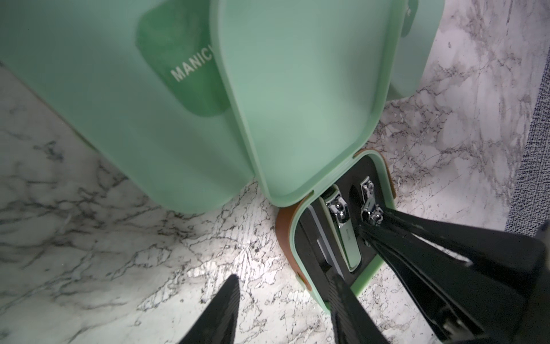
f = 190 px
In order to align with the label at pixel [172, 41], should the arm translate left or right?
Left
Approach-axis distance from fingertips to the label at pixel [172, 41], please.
~24 mm
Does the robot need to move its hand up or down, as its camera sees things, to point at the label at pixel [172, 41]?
Up
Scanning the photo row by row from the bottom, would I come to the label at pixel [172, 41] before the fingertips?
No
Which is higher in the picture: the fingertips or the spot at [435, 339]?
The fingertips
